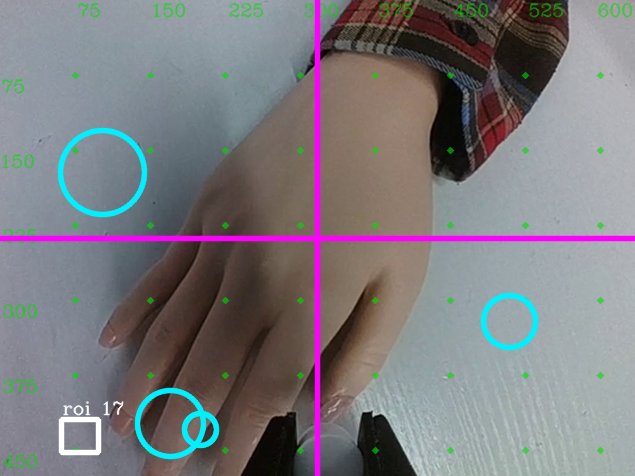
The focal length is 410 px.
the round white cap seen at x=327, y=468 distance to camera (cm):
7.1
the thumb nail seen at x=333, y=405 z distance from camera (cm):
13.5
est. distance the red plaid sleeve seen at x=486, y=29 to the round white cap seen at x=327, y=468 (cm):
16.1
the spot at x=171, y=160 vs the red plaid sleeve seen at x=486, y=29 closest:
red plaid sleeve seen at x=486, y=29
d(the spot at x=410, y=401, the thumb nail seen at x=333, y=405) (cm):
3.2
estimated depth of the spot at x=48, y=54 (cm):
18.3
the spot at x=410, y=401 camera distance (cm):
14.6
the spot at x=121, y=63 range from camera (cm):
18.1
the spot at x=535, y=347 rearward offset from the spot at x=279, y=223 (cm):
2.7
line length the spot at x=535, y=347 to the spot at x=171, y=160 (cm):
17.7
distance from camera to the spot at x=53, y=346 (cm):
14.3
